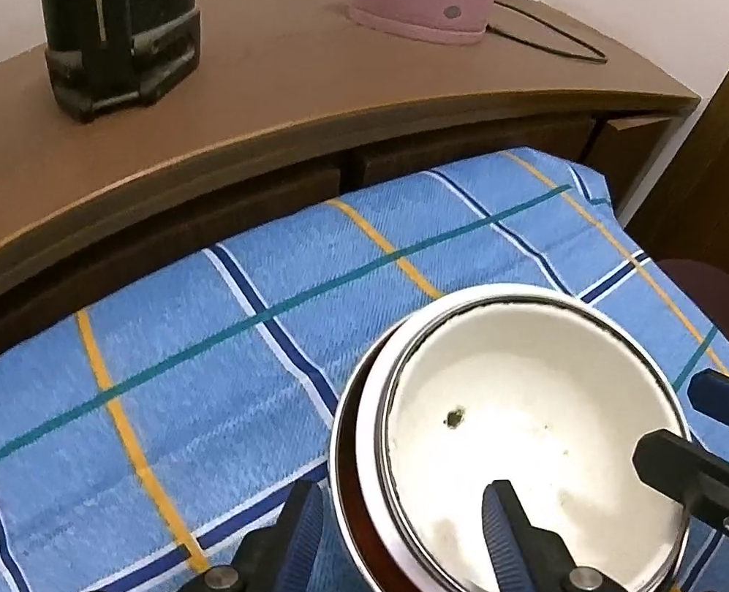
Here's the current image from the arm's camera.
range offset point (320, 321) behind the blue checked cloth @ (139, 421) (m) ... 0.044
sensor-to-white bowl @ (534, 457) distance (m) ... 0.153
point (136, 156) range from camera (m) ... 0.213
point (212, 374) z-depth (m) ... 0.188
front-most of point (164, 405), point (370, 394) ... point (370, 394)
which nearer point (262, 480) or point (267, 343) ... point (262, 480)
